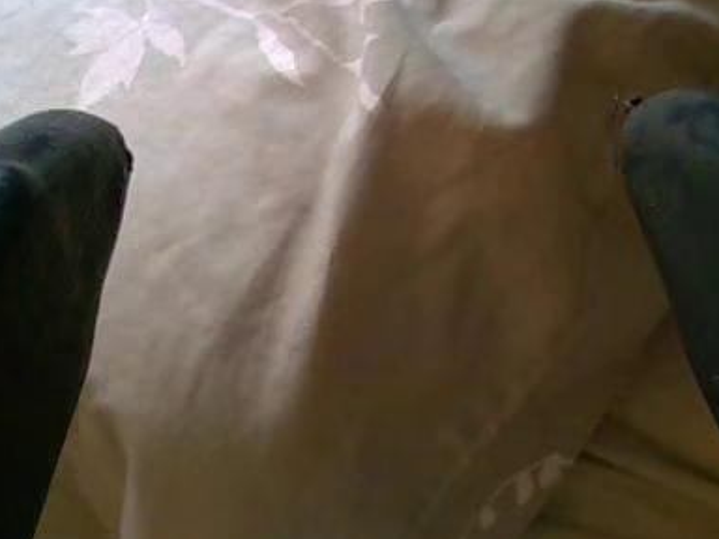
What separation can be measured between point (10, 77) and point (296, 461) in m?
0.142

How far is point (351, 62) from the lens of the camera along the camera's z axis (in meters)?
0.192

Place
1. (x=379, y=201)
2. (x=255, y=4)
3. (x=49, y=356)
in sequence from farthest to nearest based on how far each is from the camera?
(x=255, y=4), (x=379, y=201), (x=49, y=356)

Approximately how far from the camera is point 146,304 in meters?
0.177

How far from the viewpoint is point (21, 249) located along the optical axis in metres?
0.068

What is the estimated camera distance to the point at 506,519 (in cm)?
23.0

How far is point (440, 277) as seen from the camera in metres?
0.181

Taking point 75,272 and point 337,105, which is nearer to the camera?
point 75,272

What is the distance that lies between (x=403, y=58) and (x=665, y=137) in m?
0.108

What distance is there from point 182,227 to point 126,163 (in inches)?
3.31

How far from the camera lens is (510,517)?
0.757ft

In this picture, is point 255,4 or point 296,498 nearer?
point 296,498

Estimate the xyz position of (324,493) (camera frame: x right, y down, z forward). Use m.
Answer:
(-0.008, 0.052, 0.181)

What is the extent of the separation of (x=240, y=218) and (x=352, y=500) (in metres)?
0.073

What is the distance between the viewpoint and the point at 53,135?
80mm

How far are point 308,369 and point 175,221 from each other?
0.049 m

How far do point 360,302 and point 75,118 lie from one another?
0.311ft

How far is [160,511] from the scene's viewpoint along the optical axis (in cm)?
17.7

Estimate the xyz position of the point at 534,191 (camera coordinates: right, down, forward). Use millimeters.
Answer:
(43, -19, 183)

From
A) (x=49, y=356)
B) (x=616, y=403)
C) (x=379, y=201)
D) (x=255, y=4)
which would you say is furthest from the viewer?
(x=616, y=403)

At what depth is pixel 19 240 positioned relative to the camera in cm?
6.7

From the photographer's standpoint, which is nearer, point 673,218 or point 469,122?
point 673,218

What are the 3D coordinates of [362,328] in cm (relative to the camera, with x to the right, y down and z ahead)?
(0.1, 1.3, 17.5)
